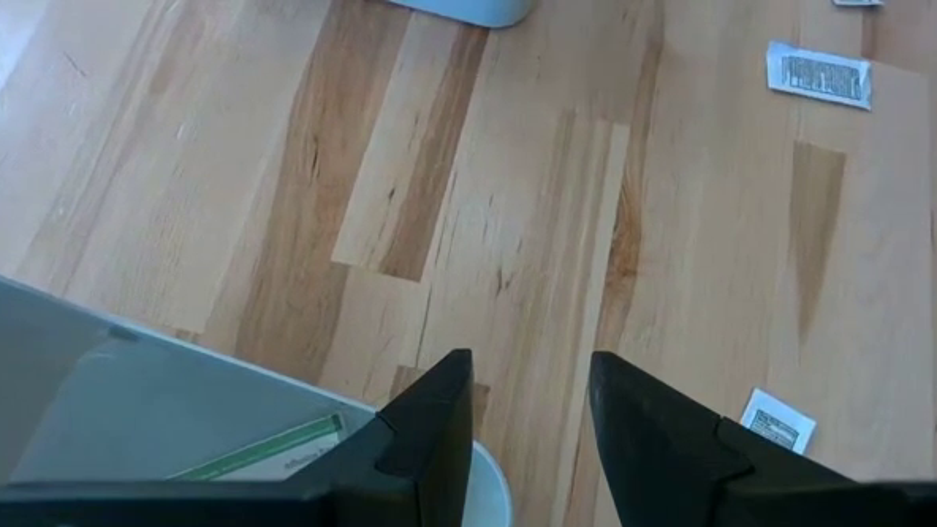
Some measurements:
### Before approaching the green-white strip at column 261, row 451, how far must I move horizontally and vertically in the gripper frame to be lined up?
Left 11.0 centimeters and down 8.4 centimeters.

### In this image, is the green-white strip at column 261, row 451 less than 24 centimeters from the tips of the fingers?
Yes.

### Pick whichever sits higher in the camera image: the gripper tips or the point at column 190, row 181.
The point at column 190, row 181.

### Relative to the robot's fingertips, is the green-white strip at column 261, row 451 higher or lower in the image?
Lower.

